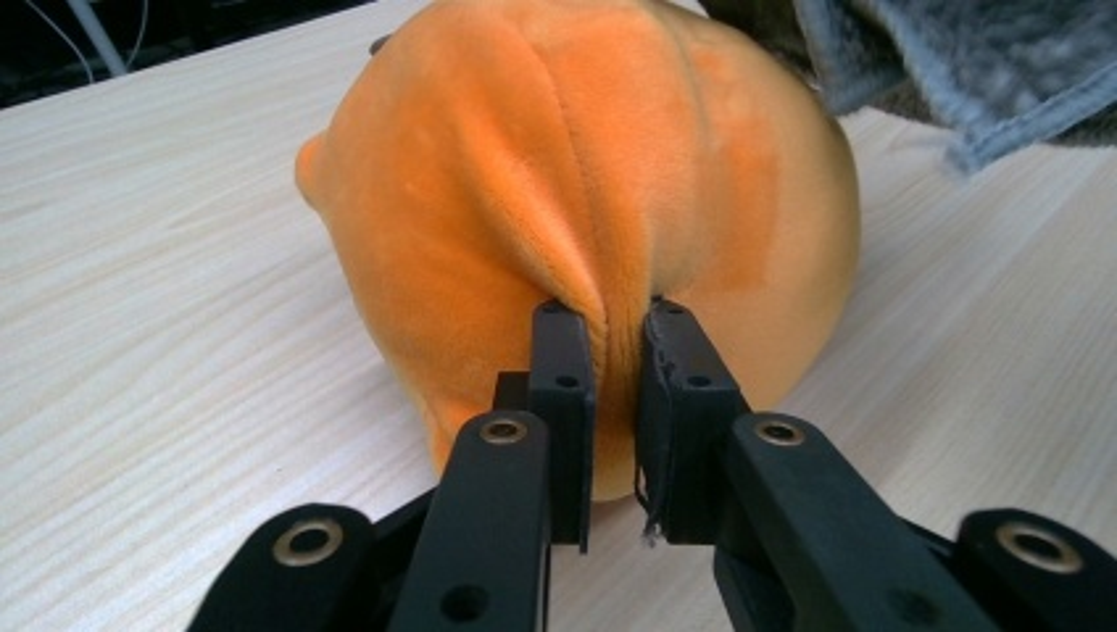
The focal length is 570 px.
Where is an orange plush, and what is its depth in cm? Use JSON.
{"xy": [554, 169], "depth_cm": 10.6}
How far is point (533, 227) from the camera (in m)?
0.09
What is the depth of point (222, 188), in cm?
25.9
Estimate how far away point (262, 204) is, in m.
0.25
